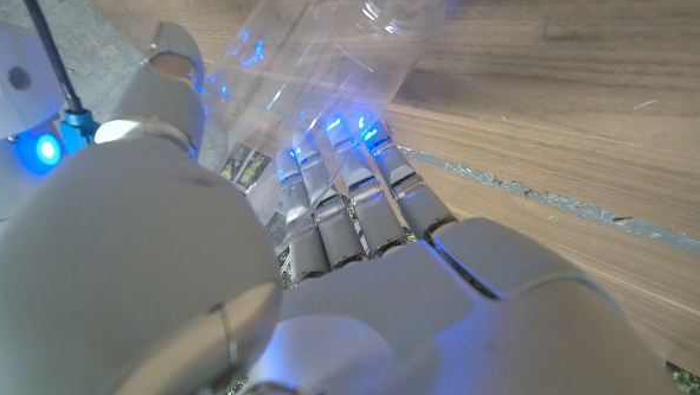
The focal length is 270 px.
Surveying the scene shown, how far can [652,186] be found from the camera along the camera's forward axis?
162mm

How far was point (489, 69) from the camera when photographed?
16.2 centimetres

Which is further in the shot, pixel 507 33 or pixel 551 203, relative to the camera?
pixel 551 203

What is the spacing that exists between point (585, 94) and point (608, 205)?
9.4 cm

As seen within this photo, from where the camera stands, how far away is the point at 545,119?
0.167 m

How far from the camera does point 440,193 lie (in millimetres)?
329

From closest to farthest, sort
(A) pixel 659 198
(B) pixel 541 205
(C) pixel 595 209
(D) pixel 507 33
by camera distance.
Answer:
1. (D) pixel 507 33
2. (A) pixel 659 198
3. (C) pixel 595 209
4. (B) pixel 541 205

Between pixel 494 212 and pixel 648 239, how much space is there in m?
0.111

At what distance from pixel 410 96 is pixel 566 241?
19.4cm

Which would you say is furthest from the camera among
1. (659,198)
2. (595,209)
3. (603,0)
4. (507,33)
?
(595,209)

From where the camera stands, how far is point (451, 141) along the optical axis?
0.236 meters

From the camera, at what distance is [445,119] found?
0.218 meters

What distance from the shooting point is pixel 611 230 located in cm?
21.0

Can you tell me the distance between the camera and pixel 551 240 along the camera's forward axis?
0.266 meters

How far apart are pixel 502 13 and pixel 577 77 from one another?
0.048m

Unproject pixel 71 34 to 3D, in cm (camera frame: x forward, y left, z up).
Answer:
(59.5, 64.0, 34.2)

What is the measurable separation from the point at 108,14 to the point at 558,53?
2.739 ft

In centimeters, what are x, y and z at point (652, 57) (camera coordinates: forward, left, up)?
(11.6, -12.7, 5.4)

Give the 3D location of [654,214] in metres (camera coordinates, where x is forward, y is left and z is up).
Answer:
(0.176, -0.195, -0.010)

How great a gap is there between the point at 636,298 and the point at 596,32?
0.883 ft

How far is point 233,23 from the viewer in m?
0.294

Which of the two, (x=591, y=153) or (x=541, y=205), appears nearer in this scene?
(x=591, y=153)
